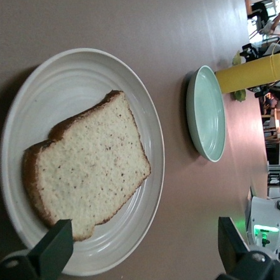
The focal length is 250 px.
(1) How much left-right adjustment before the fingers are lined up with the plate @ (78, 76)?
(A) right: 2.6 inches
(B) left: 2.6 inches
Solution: (B)
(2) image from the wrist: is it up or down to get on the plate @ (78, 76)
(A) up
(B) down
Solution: (A)
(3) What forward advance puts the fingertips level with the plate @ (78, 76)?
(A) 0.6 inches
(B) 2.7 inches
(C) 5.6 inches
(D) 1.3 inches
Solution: (B)
